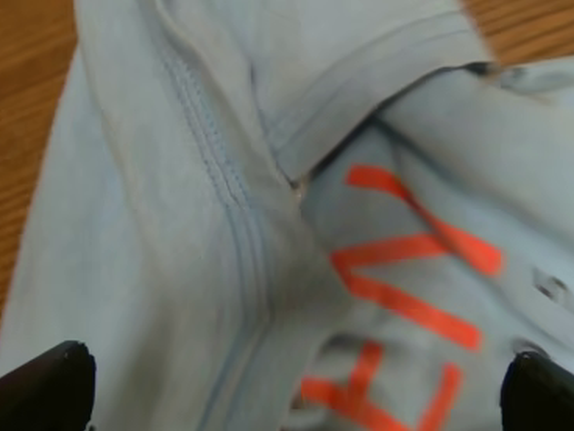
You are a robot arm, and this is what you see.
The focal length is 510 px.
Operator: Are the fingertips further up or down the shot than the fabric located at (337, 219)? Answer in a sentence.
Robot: In the shot, the fingertips appear further down.
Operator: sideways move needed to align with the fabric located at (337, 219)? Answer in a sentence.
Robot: It's 0.01 metres to the right.
